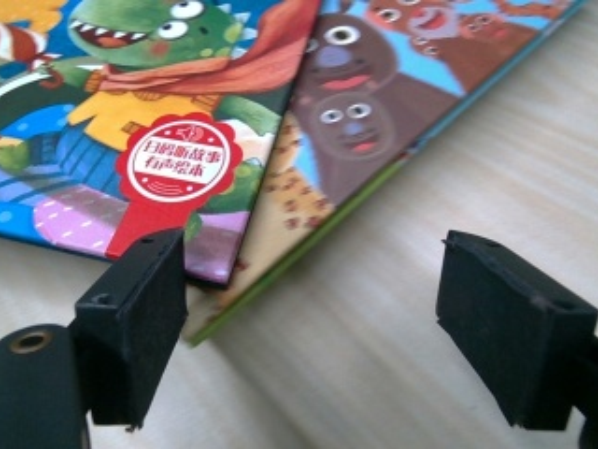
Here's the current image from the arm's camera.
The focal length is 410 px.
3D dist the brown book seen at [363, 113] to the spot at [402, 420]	0.095 metres.
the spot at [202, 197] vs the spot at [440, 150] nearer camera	The spot at [202, 197].
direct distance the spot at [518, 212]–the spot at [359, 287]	0.066 metres.
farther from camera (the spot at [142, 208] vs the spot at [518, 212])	The spot at [518, 212].
